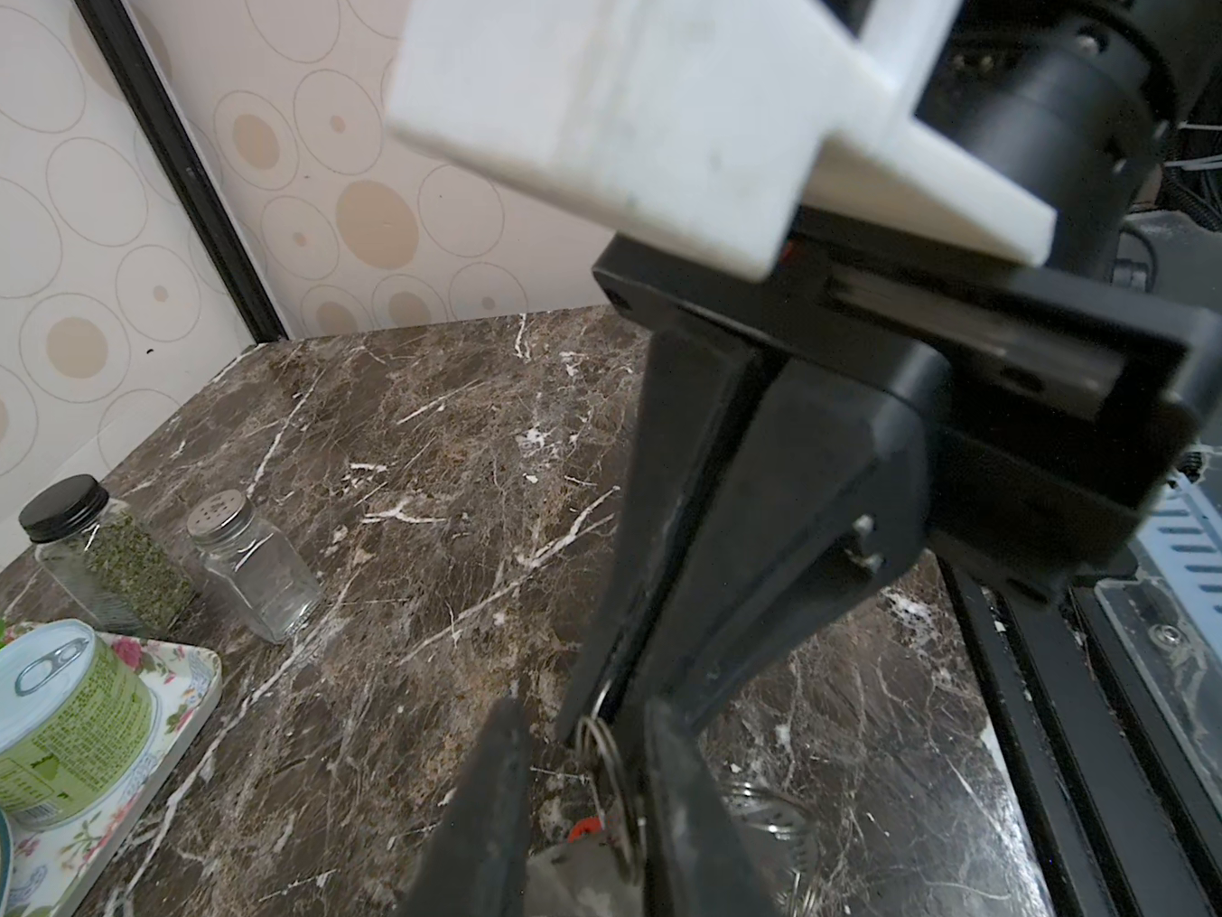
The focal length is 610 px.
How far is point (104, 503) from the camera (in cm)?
37.4
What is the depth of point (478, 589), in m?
0.381
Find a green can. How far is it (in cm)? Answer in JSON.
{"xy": [42, 728], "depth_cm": 29.1}
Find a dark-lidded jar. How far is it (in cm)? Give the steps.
Pixel: (97, 551)
Edge pixels: (43, 491), (169, 630)
Apparent size = sqrt((169 - 43)^2 + (630 - 491)^2) = 188 px
Actual size: about 11.3 cm
Depth = focal length * actual size / apparent size = 610 * 11.3 / 188 = 36.7 cm
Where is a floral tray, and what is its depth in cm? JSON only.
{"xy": [60, 856], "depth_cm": 30.0}
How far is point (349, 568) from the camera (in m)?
0.418
